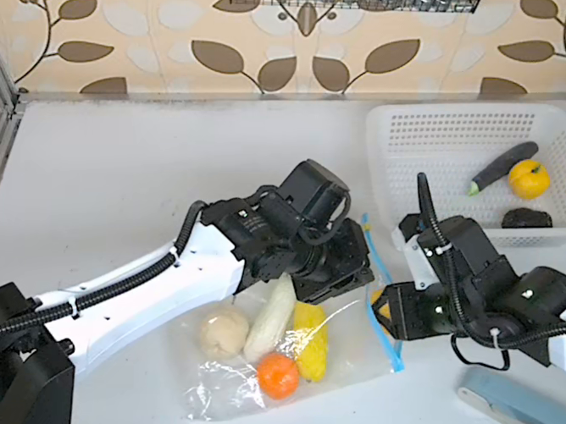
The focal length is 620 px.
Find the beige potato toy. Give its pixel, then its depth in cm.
(224, 334), 87.1 cm
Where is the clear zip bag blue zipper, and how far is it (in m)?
(267, 349), 0.878 m
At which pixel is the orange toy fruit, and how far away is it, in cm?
(279, 374), 83.6 cm
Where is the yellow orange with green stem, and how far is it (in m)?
(529, 179), 1.025 m
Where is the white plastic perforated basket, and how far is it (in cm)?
(477, 162), 112.0 cm
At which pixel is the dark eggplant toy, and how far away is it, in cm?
(515, 217), 99.2 cm
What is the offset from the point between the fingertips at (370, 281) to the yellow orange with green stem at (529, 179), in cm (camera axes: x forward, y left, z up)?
22.9, -30.0, 12.3
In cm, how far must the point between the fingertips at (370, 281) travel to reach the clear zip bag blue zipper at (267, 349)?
19.1
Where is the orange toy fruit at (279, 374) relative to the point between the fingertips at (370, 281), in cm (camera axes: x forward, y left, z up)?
3.9, 11.6, -13.2
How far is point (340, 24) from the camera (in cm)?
113.5
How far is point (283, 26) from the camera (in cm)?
113.8
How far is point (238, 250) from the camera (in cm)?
56.8
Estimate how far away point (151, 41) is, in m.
1.162
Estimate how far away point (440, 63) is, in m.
1.207
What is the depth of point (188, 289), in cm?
53.2
